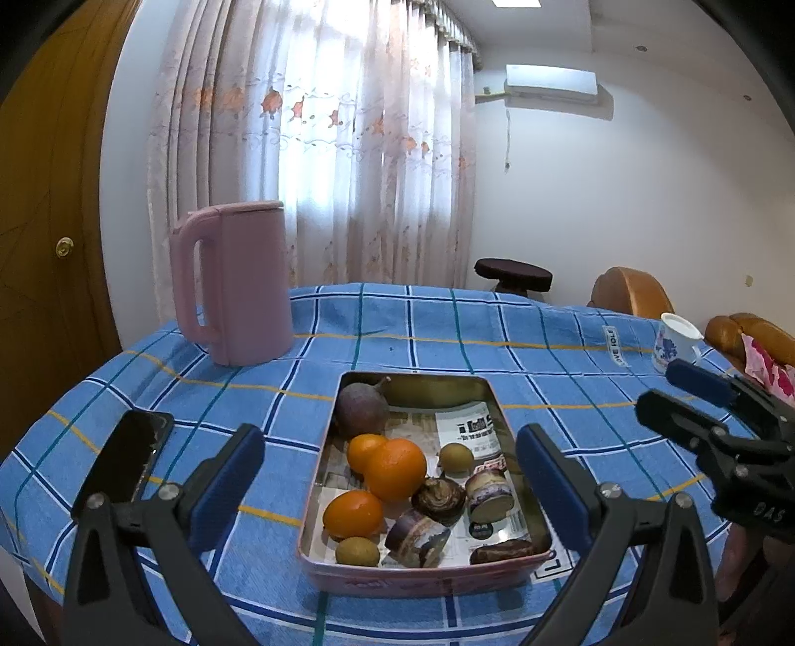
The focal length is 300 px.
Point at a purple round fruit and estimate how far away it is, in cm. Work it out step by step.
Location: (360, 410)
Opposite edges: (334, 408), (389, 409)
Apparent span = sqrt((389 - 334)**2 + (409 - 408)**2) = 55 px
Real span ~ 4.8 cm
Depth = focal length * real span / apparent span = 300 * 4.8 / 55 = 26.2 cm
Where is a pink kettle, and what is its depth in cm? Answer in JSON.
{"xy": [234, 283], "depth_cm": 34.0}
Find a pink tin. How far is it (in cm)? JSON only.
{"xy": [428, 579], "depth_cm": 12.5}
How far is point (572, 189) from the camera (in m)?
1.957
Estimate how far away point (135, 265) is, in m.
0.617
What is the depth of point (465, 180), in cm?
218.5
